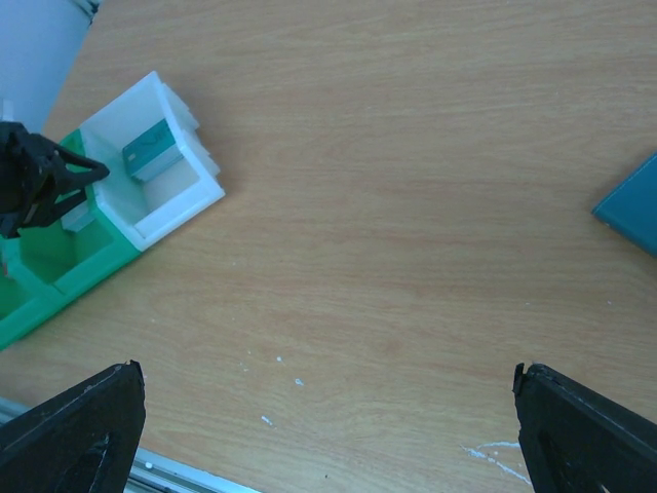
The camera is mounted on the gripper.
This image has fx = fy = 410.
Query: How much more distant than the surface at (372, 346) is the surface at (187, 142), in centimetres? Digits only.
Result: 7.8
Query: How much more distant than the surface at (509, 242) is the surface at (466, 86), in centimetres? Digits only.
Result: 7.0
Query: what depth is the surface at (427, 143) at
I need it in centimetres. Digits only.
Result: 41.1
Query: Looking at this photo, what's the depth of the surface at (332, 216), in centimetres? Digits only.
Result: 41.9
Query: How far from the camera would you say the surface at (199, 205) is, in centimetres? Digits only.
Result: 46.8
